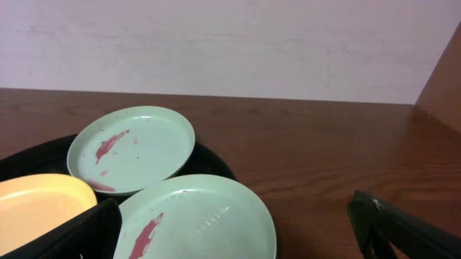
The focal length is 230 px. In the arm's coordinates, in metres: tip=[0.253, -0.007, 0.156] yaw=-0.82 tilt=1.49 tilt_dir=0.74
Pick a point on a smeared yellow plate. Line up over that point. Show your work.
Smeared yellow plate: pixel (44, 198)
Going straight down, the gripper lands: below the image
Offset right in the image ≈ -0.220 m
Offset up in the image ≈ 0.140 m
Image right, in the arm's axes = (cos(yaw), sin(yaw)) = (cos(-0.82), sin(-0.82)) = (0.682, -0.731)
Image up, in the arm's axes = (-sin(yaw), cos(yaw)) = (0.731, 0.682)
Move = offset right × image right + offset up × image up = -0.220 × (0.682, -0.731) + 0.140 × (0.731, 0.682) = (-0.048, 0.256) m
Goal = tip + move = (0.253, -0.007) + (-0.048, 0.256) = (0.205, 0.249) m
Length of the move = √((-0.048)² + 0.256²) = 0.260 m
Lined up to begin with (within 0.02 m)? 0.260 ≥ 0.02, so no
